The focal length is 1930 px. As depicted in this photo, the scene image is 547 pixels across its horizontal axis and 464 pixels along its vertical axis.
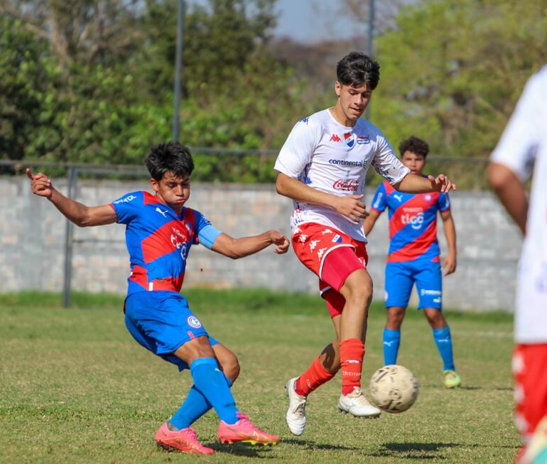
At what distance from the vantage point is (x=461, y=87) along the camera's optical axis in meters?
65.2

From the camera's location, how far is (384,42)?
69877 millimetres

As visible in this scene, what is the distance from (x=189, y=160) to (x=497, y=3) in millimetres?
47434

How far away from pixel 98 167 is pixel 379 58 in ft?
118

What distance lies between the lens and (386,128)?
66.4m

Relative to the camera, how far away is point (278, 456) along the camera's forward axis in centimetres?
1077

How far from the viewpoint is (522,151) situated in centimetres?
609

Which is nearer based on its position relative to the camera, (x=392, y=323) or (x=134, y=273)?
(x=134, y=273)

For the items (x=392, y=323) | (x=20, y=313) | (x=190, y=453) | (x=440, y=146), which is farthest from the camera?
(x=440, y=146)

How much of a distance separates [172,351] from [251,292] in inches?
981

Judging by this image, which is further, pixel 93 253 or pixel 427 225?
pixel 93 253

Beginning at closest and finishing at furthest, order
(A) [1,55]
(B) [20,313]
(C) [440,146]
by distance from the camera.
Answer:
(B) [20,313]
(A) [1,55]
(C) [440,146]

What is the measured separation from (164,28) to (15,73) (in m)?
22.2

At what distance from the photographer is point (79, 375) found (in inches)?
683

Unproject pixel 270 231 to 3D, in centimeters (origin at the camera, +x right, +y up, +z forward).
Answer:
(-2, 0, 1108)

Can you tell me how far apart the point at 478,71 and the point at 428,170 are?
21.6 meters

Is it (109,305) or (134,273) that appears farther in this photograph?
(109,305)

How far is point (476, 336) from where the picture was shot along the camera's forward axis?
29.0 m

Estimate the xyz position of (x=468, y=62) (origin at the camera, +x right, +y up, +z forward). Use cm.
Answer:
(655, 568, 6481)

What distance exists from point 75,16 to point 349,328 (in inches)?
1807

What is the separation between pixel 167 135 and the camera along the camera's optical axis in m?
46.6

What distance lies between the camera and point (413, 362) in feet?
73.5

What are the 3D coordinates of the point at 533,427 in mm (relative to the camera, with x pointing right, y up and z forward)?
(808, -606, 6000)
